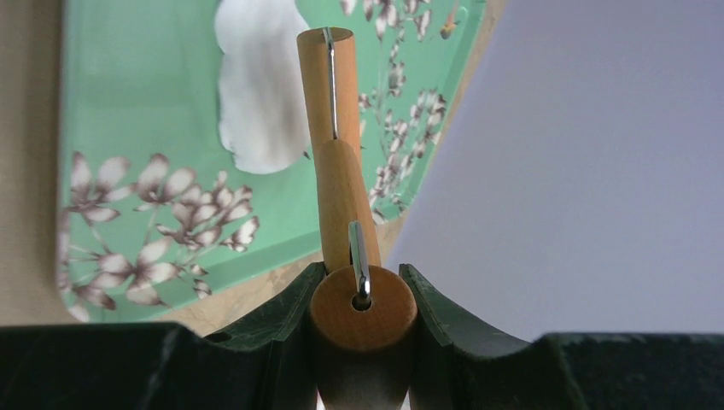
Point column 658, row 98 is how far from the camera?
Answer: 53.9 centimetres
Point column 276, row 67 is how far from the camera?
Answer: 22.6 centimetres
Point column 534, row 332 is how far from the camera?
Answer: 55.0 centimetres
